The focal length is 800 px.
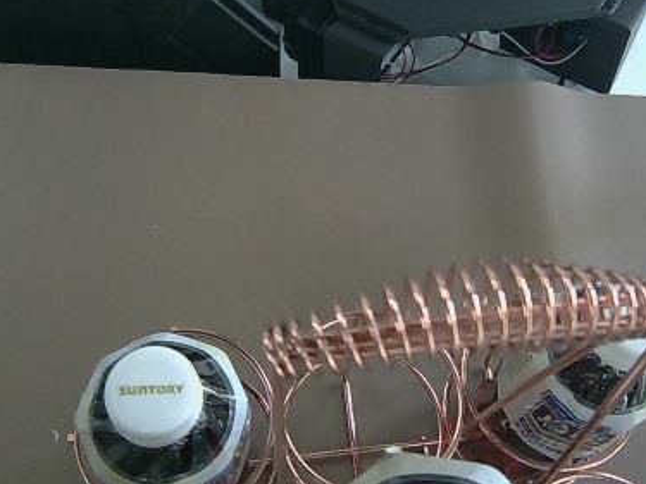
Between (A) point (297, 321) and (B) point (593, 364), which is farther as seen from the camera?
(A) point (297, 321)

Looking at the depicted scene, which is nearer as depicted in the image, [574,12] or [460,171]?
[460,171]

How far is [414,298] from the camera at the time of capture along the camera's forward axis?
0.168m

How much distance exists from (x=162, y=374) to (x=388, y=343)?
0.394ft

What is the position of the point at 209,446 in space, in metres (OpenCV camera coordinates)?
(-0.040, 0.072, 0.290)

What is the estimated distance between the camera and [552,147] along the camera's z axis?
57.0cm

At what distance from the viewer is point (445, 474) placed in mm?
188

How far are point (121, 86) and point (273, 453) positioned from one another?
0.932ft

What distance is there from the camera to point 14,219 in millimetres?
530

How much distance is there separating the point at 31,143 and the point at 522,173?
0.338 meters

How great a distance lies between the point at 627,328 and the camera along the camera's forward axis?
0.166 m

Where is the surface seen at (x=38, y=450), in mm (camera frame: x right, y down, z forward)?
(-158, 116, 466)

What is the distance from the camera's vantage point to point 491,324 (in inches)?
6.38

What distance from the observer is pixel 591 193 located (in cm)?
55.3

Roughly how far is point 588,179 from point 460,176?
0.092 m

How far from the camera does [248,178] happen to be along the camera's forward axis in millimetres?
549

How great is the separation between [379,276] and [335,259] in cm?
3.1

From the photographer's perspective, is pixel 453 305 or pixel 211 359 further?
pixel 211 359

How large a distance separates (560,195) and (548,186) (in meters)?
0.010

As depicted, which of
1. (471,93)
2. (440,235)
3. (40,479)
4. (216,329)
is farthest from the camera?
(471,93)

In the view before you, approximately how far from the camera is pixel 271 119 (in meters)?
0.571

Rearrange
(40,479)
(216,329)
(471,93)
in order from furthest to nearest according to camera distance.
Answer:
(471,93), (216,329), (40,479)

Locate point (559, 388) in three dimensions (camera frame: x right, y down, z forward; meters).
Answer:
(0.093, 0.058, 0.311)
